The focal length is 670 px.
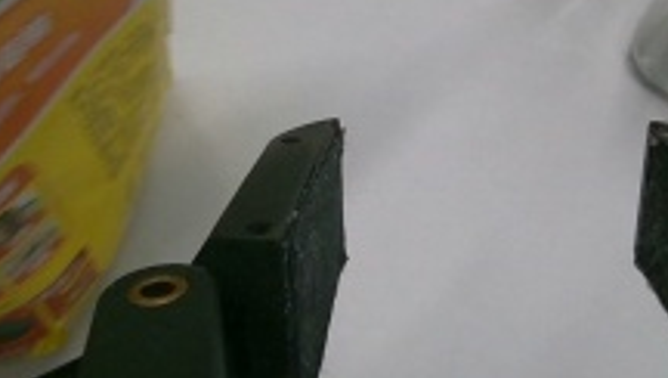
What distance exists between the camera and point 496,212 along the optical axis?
25.3 cm

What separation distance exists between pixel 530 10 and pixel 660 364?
162 millimetres

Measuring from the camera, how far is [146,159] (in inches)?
9.16

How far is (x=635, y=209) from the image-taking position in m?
0.264

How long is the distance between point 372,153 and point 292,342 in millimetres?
179

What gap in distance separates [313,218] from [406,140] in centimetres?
17.4

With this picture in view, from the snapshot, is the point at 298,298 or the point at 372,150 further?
the point at 372,150

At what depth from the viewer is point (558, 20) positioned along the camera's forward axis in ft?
0.980

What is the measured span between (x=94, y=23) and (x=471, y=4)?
0.197 metres

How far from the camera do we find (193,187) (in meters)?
0.237

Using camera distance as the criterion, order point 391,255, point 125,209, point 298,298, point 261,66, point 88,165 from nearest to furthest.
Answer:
1. point 298,298
2. point 88,165
3. point 125,209
4. point 391,255
5. point 261,66

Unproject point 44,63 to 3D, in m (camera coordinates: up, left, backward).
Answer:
(0.023, 0.052, -0.128)

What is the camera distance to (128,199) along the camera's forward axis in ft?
0.701

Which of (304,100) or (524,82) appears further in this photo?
(524,82)

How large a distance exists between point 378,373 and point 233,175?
0.084 m

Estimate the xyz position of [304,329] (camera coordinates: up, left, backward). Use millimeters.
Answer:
(-17, 3, -83)

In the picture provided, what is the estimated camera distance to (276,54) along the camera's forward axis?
264 millimetres

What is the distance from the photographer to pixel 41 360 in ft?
0.678

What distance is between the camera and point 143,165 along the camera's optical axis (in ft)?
0.757

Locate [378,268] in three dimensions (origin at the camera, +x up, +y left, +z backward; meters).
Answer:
(-0.027, -0.016, -0.236)

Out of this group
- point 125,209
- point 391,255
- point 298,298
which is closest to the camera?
point 298,298
